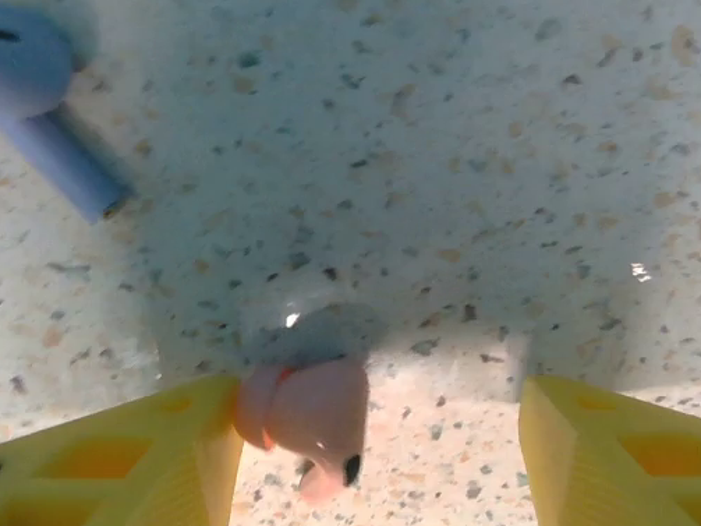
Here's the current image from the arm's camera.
Right now, the tiny pale pink stemmed earbud located at <303, 419> is 1.7 cm from the gripper tips.
Relative to the end effector, the purple-blue stemmed earbud located at <22, 91> falls on the left.
